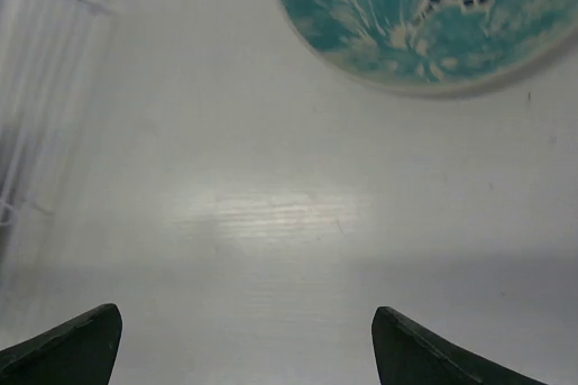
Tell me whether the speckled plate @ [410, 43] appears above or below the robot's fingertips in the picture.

Above

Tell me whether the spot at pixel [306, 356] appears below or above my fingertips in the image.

Below

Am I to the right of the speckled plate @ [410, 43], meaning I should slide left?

No

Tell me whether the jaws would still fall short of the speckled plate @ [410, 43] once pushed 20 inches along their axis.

No

